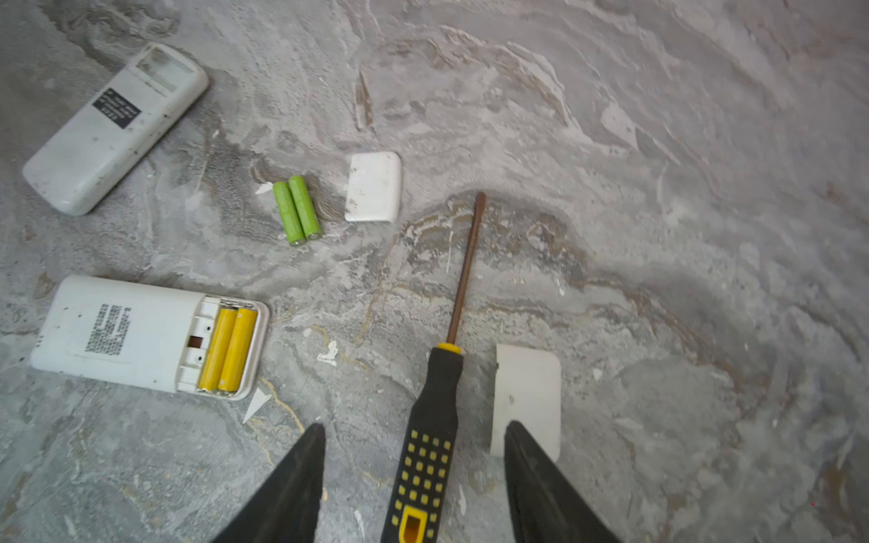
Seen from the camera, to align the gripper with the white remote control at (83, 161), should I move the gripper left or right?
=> left
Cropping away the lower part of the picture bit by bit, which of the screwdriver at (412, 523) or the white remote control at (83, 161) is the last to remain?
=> the white remote control
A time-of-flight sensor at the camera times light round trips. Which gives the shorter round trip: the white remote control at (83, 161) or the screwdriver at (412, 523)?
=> the screwdriver
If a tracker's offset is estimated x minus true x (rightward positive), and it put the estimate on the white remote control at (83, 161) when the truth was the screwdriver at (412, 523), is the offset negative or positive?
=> negative
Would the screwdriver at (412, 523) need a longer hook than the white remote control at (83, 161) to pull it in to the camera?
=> no
